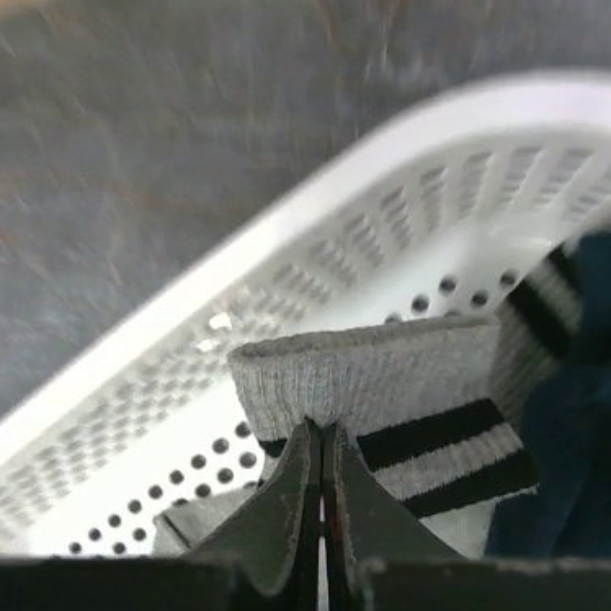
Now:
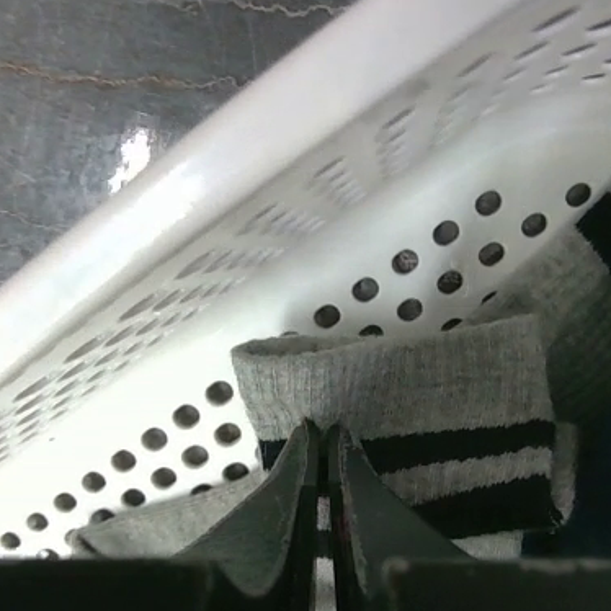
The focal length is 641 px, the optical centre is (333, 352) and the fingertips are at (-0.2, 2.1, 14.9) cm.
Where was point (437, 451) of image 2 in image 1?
[422, 441]
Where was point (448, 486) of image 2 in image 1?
[434, 475]
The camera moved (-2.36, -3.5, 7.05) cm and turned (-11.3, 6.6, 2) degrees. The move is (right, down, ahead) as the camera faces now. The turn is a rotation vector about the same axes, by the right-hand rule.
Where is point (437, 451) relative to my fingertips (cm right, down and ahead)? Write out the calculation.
Same point in image 1: (422, 441)
Lens distortion: small
Without the rotation = (422, 441) rotated by (11.3, -6.6, -2) degrees = (348, 312)
Shift in y = 312 - 451 = -139 px
Pixels from centre = 312 - 352 = -40 px
Depth = (focal length * move down - pixels from centre * move ahead) / shift = (641 * (-3.5) - (-40) * 7.05) / (-139) = (-2243.5 - (-282)) / (-139) = -1961.5 / (-139) = 14.1 cm
Right of the camera = (x - centre x) * depth / focal length = (437 - 333) * 14.1 / 641 = 2.3 cm
Down from the camera = (y - centre y) * depth / focal length = (451 - 352) * 14.1 / 641 = 2.2 cm
From the fingertips = (right, down, depth) - fingertips = (2.3, 2.2, 14.1) - (-0.2, 2.1, 14.9) = (2.5, 0.1, -0.8) cm
Would the fingertips close on that exact spot? maybe
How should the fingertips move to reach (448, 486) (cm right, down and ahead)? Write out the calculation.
Same point in image 1: (434, 475)
Lens distortion: small
Without the rotation = (434, 475) rotated by (11.3, -6.6, -2) degrees = (360, 344)
Shift in y = 344 - 486 = -142 px
Pixels from centre = 344 - 352 = -8 px
Depth = (focal length * move down - pixels from centre * move ahead) / shift = (641 * (-3.5) - (-8) * 7.05) / (-142) = (-2243.5 - (-56.4)) / (-142) = -2187.1 / (-142) = 15.4 cm
Right of the camera = (x - centre x) * depth / focal length = (448 - 333) * 15.4 / 641 = 2.8 cm
Down from the camera = (y - centre y) * depth / focal length = (486 - 352) * 15.4 / 641 = 3.2 cm
From the fingertips = (right, down, depth) - fingertips = (2.8, 3.2, 15.4) - (-0.2, 2.1, 14.9) = (3.0, 1.1, 0.5) cm
Would the fingertips close on that exact spot? maybe
